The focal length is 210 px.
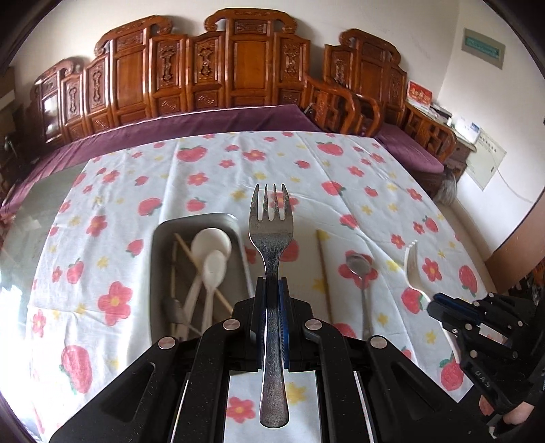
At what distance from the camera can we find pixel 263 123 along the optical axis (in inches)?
34.22

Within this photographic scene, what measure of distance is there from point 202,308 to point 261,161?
1.166 feet

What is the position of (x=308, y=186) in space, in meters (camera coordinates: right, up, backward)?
(0.077, 0.095, -0.433)

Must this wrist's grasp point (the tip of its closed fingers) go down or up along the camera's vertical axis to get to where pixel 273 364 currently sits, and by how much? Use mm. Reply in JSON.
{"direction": "down", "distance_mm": 23}

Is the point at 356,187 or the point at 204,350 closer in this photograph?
the point at 204,350

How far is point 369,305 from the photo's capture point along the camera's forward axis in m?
0.277

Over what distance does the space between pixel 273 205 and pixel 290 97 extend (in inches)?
46.63

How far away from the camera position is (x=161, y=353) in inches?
2.35

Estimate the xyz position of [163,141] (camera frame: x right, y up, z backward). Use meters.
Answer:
(-0.322, 0.267, -0.519)

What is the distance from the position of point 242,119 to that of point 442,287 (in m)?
0.993

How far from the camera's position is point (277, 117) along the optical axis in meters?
0.932

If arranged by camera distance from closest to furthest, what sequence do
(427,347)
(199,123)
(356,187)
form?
(427,347) < (356,187) < (199,123)

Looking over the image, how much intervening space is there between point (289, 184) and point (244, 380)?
0.366 meters

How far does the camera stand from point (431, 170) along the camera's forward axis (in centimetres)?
87.7

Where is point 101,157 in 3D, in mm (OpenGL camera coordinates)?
(-541, 234, -467)

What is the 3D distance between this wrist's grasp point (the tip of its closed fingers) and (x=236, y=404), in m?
0.179

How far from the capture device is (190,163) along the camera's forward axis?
0.451 m

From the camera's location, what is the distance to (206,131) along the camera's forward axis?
0.794m

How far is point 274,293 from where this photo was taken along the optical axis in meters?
0.115

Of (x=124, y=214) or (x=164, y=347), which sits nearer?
(x=164, y=347)

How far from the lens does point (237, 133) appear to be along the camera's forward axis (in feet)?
1.855

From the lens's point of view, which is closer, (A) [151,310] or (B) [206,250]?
(A) [151,310]

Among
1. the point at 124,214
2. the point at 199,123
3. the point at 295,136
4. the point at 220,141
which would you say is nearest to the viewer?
the point at 124,214

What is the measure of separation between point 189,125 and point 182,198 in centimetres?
67.0

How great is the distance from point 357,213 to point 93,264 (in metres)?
0.512

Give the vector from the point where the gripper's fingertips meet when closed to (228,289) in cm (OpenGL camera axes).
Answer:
(-6.0, -4.4, -14.6)

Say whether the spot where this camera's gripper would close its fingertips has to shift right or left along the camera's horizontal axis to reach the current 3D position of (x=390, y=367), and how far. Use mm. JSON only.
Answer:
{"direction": "right", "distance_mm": 42}
